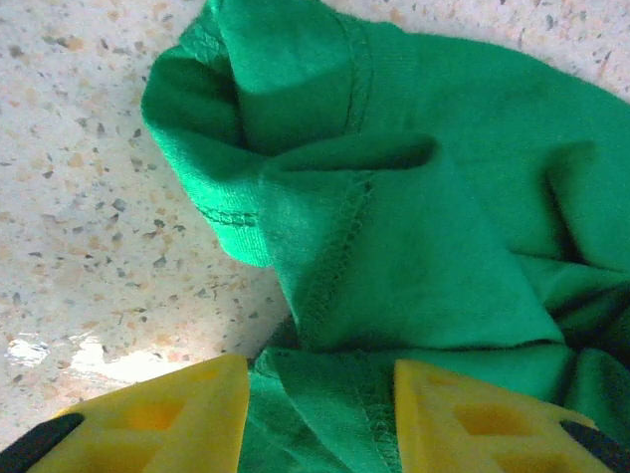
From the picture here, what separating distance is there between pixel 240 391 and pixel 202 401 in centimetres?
1.9

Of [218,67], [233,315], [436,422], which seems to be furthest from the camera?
[233,315]

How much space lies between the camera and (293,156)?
8.4cm

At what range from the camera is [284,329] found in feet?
0.38

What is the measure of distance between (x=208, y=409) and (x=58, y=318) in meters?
0.05

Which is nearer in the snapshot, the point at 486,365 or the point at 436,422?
the point at 436,422

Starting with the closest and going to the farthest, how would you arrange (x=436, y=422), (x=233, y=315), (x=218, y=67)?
(x=436, y=422)
(x=218, y=67)
(x=233, y=315)

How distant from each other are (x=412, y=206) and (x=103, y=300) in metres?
0.08

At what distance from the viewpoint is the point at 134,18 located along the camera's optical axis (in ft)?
0.27

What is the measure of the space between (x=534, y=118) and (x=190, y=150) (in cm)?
10.4

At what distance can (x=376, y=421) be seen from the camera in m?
0.09

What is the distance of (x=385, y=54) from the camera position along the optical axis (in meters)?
0.10

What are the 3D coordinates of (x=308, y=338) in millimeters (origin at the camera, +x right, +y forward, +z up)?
(-2, 95, -25)

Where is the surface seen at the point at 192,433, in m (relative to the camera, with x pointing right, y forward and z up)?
(-0.019, 0.059, -0.030)

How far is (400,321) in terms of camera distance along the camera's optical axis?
0.10 metres

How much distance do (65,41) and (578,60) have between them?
153 millimetres

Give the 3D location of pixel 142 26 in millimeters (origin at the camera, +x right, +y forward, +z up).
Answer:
(-38, 84, 46)

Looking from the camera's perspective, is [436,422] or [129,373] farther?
[129,373]

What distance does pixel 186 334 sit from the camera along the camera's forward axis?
107 mm

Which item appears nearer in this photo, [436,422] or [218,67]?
[436,422]

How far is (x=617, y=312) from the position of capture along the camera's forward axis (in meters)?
0.14

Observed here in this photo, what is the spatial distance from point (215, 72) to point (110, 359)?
78mm

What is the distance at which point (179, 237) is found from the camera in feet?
0.32
